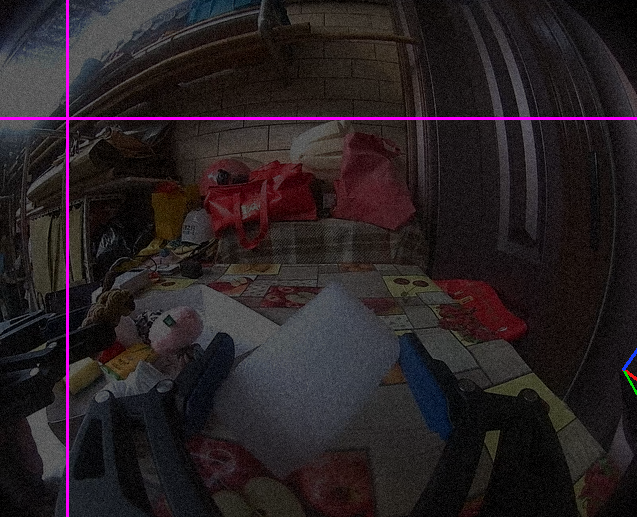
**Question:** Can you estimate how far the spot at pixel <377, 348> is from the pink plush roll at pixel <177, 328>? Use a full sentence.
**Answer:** The straight-line distance between the pink plush roll at pixel <177, 328> and the spot at pixel <377, 348> is 21.1 cm.

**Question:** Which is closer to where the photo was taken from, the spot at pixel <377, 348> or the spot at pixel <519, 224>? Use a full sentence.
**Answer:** Checking the spot at pixel <377, 348> against the spot at pixel <519, 224>, the one with less depth is the spot at pixel <377, 348>.

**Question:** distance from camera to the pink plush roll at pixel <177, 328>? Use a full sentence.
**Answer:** From where the picture was taken, the pink plush roll at pixel <177, 328> is about 22.5 cm away.

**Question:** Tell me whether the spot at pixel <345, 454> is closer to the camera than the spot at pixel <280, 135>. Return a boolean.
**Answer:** True

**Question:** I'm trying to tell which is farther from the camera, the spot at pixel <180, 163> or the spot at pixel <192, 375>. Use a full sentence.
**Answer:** Comparing how far the spot at pixel <180, 163> and the spot at pixel <192, 375> are from the camera, the farther is the spot at pixel <180, 163>.

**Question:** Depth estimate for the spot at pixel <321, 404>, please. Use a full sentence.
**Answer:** In camera coordinates, the spot at pixel <321, 404> has a depth of 9.0 cm.

